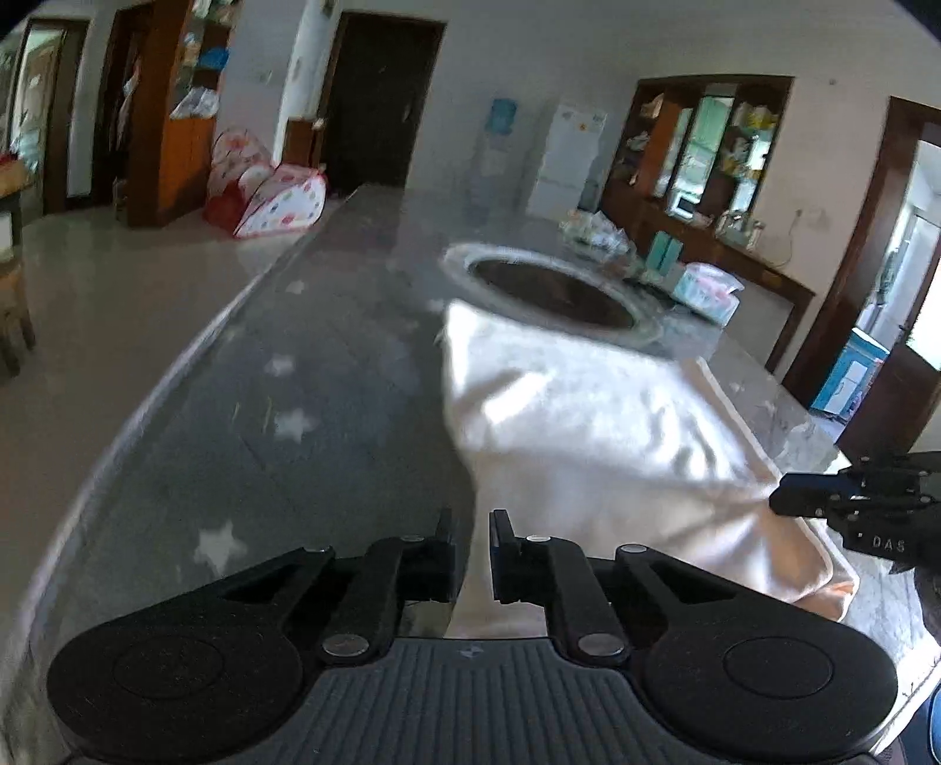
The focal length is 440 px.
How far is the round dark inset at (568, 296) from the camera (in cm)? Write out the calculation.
Real size ~ 23.5 cm
Opposite edges: (472, 264), (634, 319)
Apparent size = sqrt((634 - 472)**2 + (319 - 264)**2) = 171 px
Distance from the camera = focal length * real size / apparent size = 440 * 23.5 / 171 = 60.5 cm
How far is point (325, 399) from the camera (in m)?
0.262
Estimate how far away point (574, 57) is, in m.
3.229
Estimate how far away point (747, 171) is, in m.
2.321
